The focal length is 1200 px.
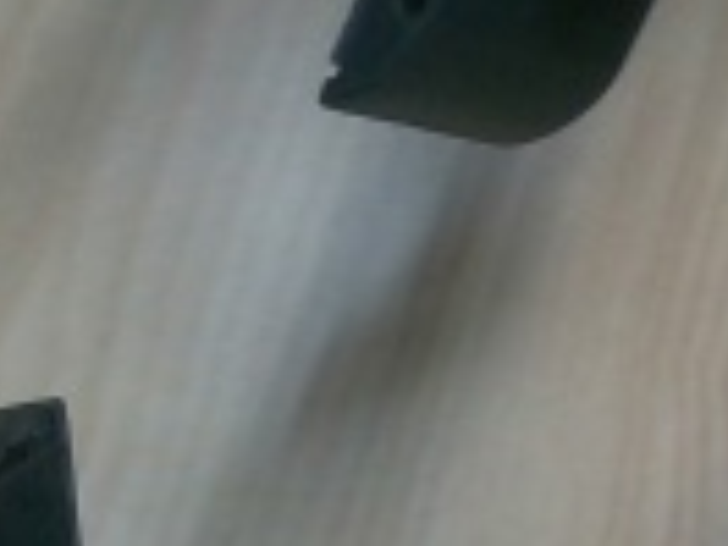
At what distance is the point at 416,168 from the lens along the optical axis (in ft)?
0.707

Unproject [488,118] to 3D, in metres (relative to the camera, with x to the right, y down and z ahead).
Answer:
(0.010, -0.012, 0.099)

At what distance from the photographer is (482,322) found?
0.653 ft

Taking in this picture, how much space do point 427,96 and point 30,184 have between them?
0.484 feet

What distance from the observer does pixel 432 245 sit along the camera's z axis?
0.681ft

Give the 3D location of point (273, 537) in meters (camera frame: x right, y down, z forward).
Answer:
(-0.014, 0.042, 0.187)

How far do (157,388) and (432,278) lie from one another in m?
0.050

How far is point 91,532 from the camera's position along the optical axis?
7.63 inches

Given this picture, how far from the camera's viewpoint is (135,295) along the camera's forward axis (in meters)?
0.213

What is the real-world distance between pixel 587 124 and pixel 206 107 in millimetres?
70

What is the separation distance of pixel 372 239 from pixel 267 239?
0.061 feet

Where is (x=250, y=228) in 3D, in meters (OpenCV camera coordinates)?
(-0.019, -0.007, 0.216)

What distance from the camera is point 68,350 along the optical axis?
0.690 feet

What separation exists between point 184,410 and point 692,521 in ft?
0.277

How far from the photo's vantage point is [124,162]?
0.227 meters

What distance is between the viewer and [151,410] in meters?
0.202

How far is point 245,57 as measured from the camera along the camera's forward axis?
0.766 feet

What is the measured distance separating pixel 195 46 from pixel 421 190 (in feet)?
0.181
